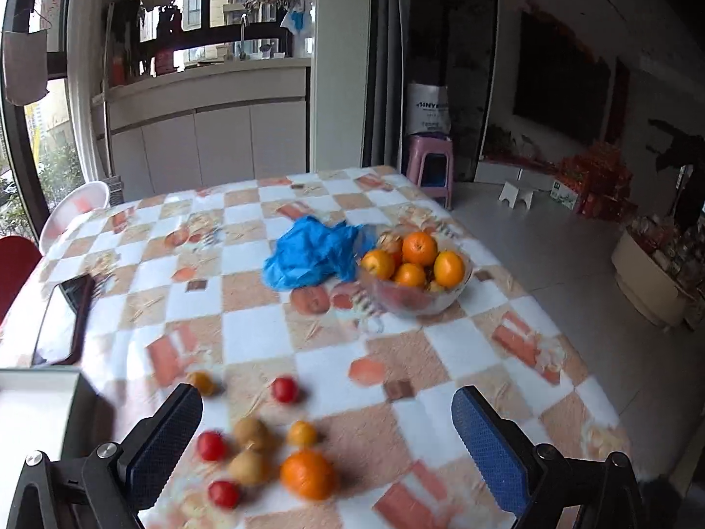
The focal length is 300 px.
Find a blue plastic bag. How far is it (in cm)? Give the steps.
Pixel: (312, 251)
Edge pixels: (271, 256), (362, 243)
Size in pixels = √((362 − 271)² + (256 − 243)²) = 92 px
Actual size ≈ 10.5 cm
Distance from the camera = focal length × actual size ÷ size in pixels = 300 × 10.5 ÷ 92 = 34.2 cm
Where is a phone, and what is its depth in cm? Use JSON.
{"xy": [71, 313], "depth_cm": 27.5}
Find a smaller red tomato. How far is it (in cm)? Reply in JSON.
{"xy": [223, 494], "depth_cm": 15.3}
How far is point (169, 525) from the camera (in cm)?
14.4
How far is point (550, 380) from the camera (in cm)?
23.2
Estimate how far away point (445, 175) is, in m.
1.643
